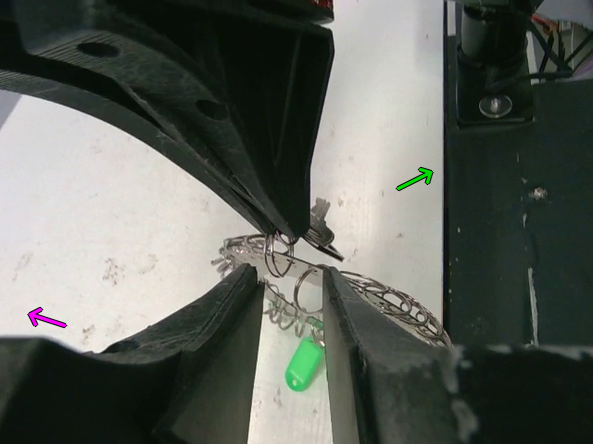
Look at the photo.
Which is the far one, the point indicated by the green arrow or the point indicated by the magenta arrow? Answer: the point indicated by the magenta arrow
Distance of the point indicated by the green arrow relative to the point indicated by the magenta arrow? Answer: 46.5cm
